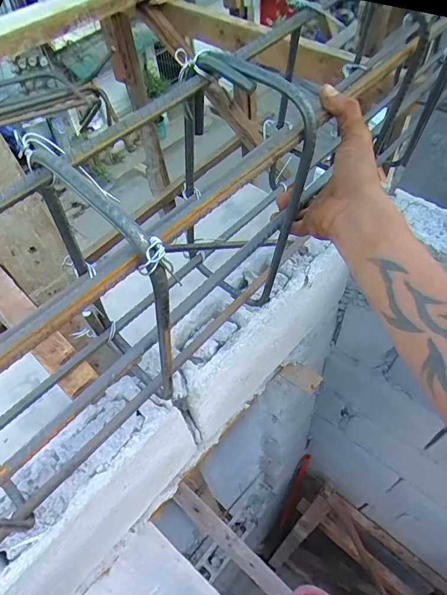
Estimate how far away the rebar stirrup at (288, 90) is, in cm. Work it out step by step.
Edge pixels: (195, 56), (269, 295)
Actual span ~ 27.3 cm
Apparent span = sqrt((269 - 195)**2 + (295 - 56)**2) = 250 px
Focal length ~ 410 px
Distance from the camera = focal length * actual span / apparent span = 410 * 27.3 / 250 = 44.8 cm
